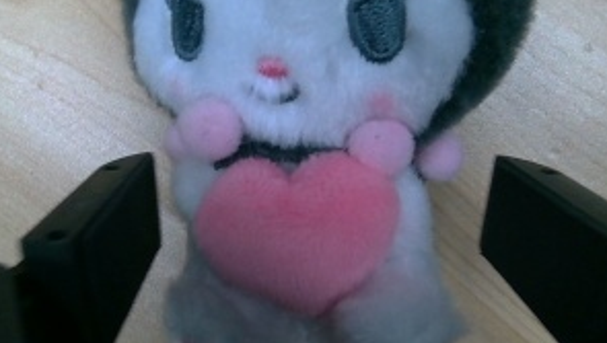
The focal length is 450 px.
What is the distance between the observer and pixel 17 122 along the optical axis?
0.112 m

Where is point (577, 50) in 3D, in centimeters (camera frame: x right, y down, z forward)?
(6.8, -3.0, 11.4)

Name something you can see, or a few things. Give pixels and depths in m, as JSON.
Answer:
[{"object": "pink heart", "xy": [307, 165], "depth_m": 0.066}]

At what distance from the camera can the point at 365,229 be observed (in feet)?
0.223

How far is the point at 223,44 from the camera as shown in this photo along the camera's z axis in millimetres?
65

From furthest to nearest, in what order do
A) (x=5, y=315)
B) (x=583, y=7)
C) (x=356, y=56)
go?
(x=583, y=7), (x=356, y=56), (x=5, y=315)

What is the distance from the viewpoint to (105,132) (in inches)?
4.43

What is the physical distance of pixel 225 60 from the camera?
0.215 ft

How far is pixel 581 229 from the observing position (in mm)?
69

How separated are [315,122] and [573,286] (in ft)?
0.154

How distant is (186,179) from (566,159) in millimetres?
99

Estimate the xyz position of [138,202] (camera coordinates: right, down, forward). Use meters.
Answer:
(-0.030, 0.006, 0.081)

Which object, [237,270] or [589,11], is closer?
[237,270]

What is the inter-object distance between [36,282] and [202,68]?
0.039 m

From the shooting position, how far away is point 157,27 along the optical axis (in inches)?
2.67

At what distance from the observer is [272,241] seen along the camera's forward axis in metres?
0.062

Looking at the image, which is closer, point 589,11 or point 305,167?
point 305,167

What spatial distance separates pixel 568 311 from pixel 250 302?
0.163 ft
